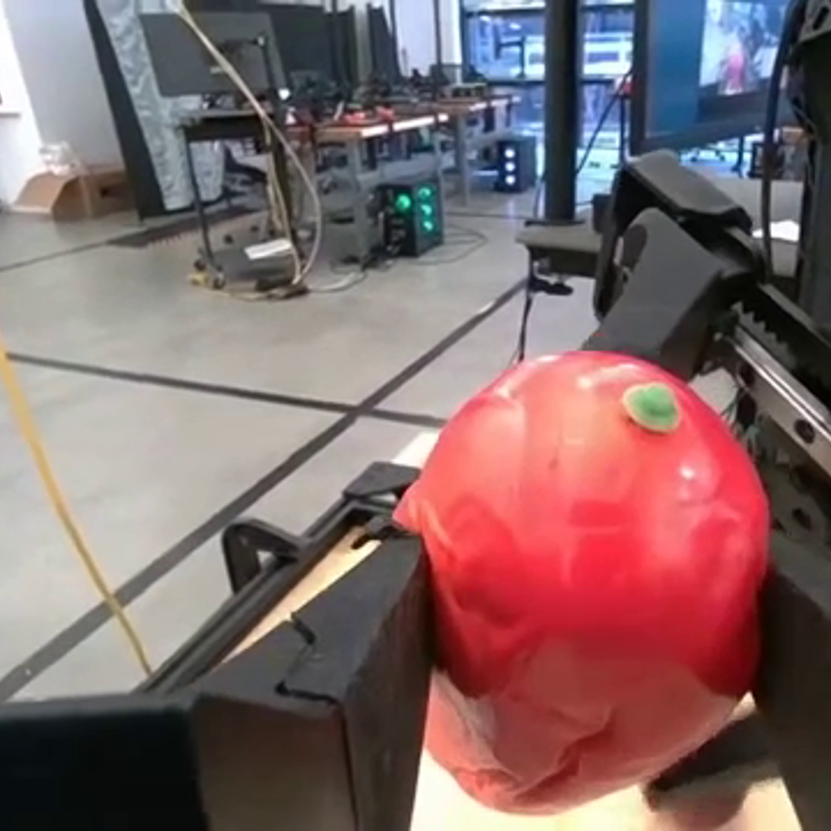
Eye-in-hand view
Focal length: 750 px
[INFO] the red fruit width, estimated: 4 cm.
